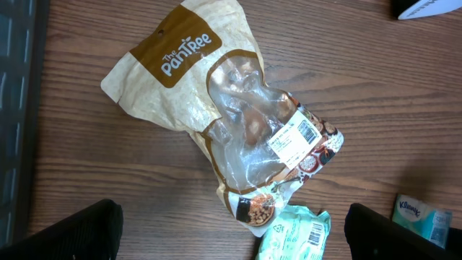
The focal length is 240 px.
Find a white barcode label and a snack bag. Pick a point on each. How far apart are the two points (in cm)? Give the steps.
White barcode label: pixel (296, 139), depth ≈ 23.3 cm
Snack bag: pixel (185, 83), depth ≈ 19.9 cm
Offset in the image plane ≈ 11.4 cm
Depth offset = 23.3 - 19.9 = 3.4 cm
Total distance = sqrt(offset in the image plane^2 + depth offset^2) = sqrt(11.4^2 + 3.4^2) = 11.9 cm
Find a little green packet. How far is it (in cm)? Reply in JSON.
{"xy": [294, 240], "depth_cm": 25.7}
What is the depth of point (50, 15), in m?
0.22
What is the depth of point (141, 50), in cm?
21.6
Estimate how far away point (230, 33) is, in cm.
21.9
